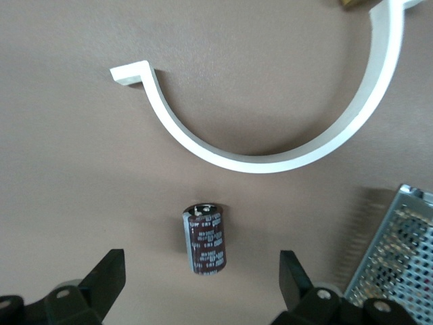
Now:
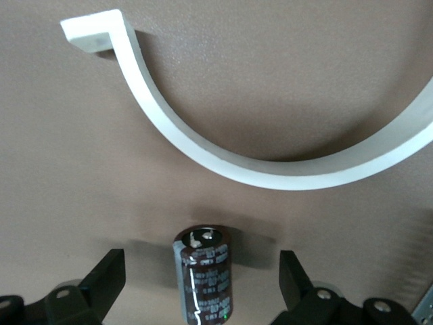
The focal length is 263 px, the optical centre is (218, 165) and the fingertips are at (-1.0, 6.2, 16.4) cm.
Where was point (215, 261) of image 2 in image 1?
[212, 223]
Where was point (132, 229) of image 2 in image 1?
[152, 207]
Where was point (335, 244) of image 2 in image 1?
[299, 214]
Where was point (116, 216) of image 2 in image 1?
[140, 199]
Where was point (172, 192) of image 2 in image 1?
[181, 179]
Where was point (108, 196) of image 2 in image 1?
[134, 184]
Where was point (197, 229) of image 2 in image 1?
[199, 206]
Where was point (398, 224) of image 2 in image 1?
[343, 198]
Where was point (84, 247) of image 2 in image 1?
[117, 223]
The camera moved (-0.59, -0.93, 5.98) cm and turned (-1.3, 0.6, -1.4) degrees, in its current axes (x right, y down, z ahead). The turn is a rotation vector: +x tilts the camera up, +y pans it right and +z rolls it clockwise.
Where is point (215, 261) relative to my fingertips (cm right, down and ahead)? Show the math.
Same point in image 1: (212, 223)
Lens distortion: small
With the camera's turn undone = (212, 223) rotated by (1.3, -0.6, 1.4) degrees = (208, 217)
Parallax in y = 217 - 261 = -44 px
Pixels from centre = 217 - 165 = 52 px
Depth = (focal length * move down - pixels from centre * move ahead) / parallax = (263 * (-0.93) - 52 * 5.98) / (-44) = (-244.59 - 310.96) / (-44) = -555.55 / (-44) = 12.6 cm
Right of the camera = (x - centre x) * depth / focal length = (215 - 218) * 12.6 / 263 = -0.1 cm
Down from the camera = (y - centre y) * depth / focal length = (261 - 165) * 12.6 / 263 = 4.6 cm
Offset = (right, down, depth) - fingertips = (-0.1, 4.6, 12.6) - (-1.0, 6.2, 16.4) = (0.9, -1.6, -3.8) cm
Between the fingers? no
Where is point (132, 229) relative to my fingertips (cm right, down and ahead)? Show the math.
Same point in image 1: (152, 207)
Lens distortion: small
With the camera's turn undone = (152, 207) rotated by (1.3, -0.6, 1.4) degrees = (148, 199)
Parallax in y = 199 - 229 = -30 px
Pixels from centre = 199 - 165 = 34 px
Depth = (focal length * move down - pixels from centre * move ahead) / parallax = (263 * (-0.93) - 34 * 5.98) / (-30) = (-244.59 - 203.32) / (-30) = -447.91 / (-30) = 14.9 cm
Right of the camera = (x - centre x) * depth / focal length = (132 - 218) * 14.9 / 263 = -4.9 cm
Down from the camera = (y - centre y) * depth / focal length = (229 - 165) * 14.9 / 263 = 3.6 cm
Offset = (right, down, depth) - fingertips = (-4.9, 3.6, 14.9) - (-1.0, 6.2, 16.4) = (-3.9, -2.6, -1.5) cm
Between the fingers? no
